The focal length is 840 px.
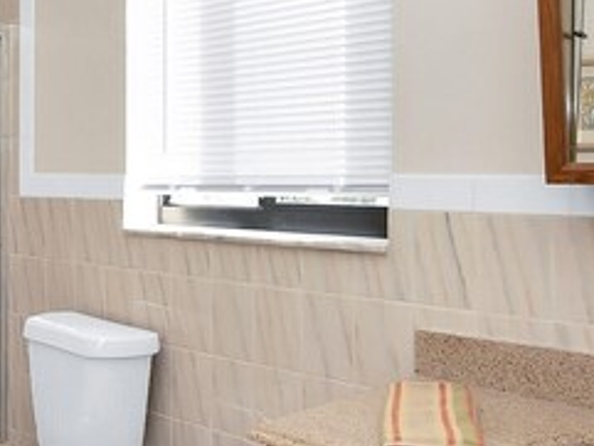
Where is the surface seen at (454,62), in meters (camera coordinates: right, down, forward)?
(0.32, -0.33, 1.73)

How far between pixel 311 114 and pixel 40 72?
43.7 inches

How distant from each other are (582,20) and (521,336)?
1.98 ft

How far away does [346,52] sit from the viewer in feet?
6.57

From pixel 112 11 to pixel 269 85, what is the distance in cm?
62

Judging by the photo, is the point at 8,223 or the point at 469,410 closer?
the point at 469,410

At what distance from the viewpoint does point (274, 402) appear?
2102 mm

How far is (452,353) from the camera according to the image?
69.3 inches

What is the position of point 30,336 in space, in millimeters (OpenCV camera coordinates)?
(-759, 317, 2364)

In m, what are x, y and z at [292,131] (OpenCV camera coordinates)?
(-0.02, -0.24, 2.14)

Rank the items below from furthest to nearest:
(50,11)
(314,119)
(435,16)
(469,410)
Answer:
(50,11) → (314,119) → (435,16) → (469,410)

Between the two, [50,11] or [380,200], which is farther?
[50,11]

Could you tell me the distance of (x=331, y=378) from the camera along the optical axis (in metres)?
1.99

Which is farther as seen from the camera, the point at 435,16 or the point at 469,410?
the point at 435,16

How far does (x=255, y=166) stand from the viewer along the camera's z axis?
7.29ft

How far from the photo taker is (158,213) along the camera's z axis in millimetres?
2481

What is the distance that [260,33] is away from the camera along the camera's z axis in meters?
2.17

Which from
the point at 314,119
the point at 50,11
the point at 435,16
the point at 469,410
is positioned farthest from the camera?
the point at 50,11

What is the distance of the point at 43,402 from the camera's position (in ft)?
7.74

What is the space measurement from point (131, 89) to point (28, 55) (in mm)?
578

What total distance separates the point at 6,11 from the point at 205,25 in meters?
0.96

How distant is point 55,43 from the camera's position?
104 inches

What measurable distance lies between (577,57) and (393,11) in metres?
0.45
